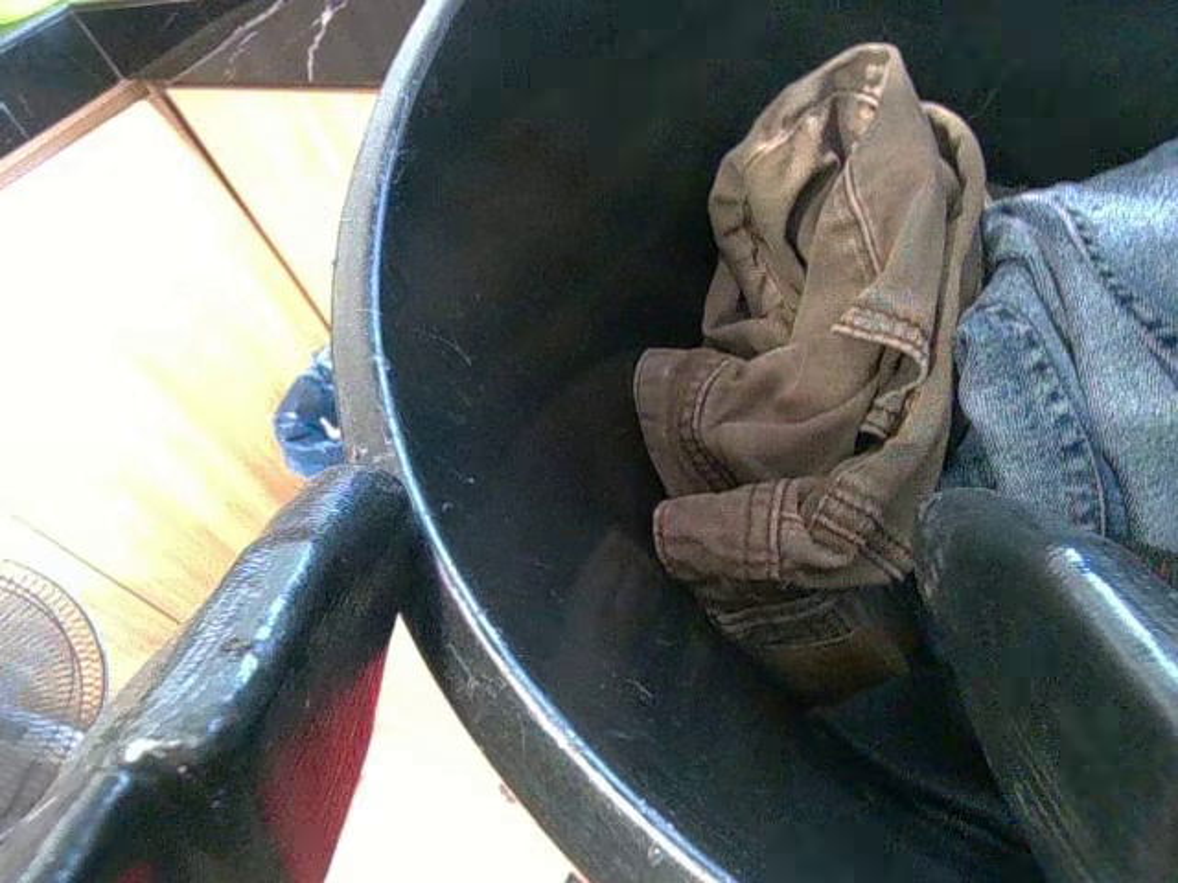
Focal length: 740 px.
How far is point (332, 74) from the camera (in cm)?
73.4
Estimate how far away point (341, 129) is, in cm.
79.5
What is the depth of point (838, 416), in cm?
19.8
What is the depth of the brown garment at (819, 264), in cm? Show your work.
Physical size ≈ 18.2 cm
Edges: (744, 645), (863, 46)
Size in pixels = √((863 - 744)² + (645 - 46)²) = 611 px
Distance from the camera = focal length · physical size / size in pixels = 740 · 18.2 / 611 = 22.0 cm
